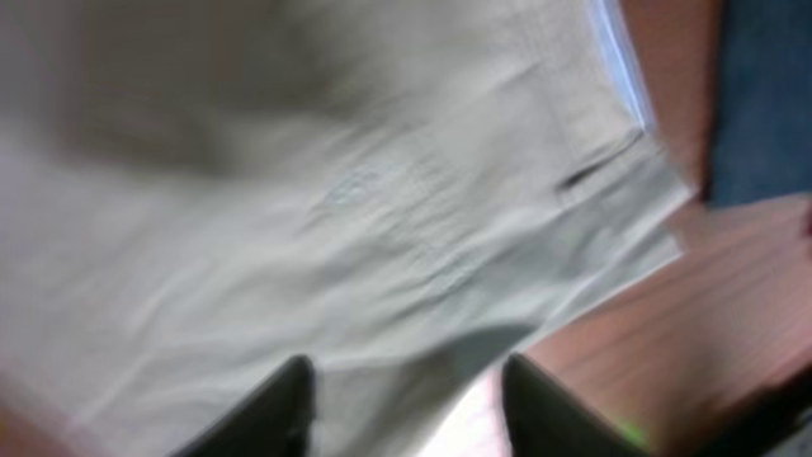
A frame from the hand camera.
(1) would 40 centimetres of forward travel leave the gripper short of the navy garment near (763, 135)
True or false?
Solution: False
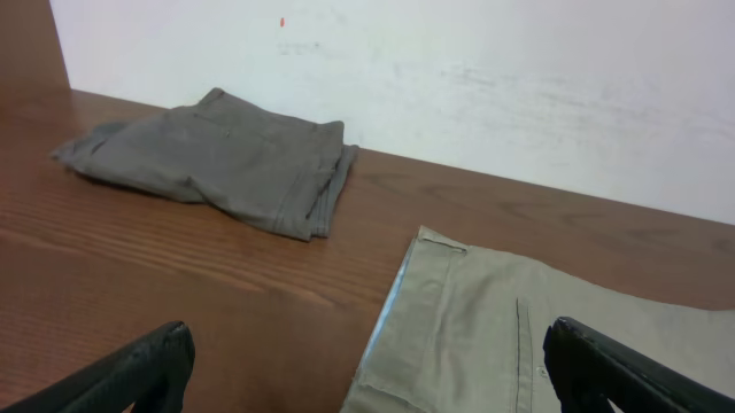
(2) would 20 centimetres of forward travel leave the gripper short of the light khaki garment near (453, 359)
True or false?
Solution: False
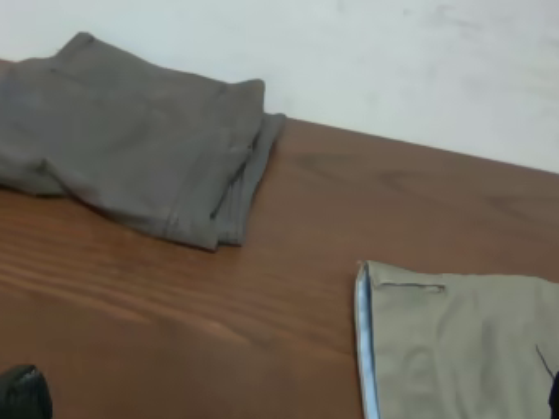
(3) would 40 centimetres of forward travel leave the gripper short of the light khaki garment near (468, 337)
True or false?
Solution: False
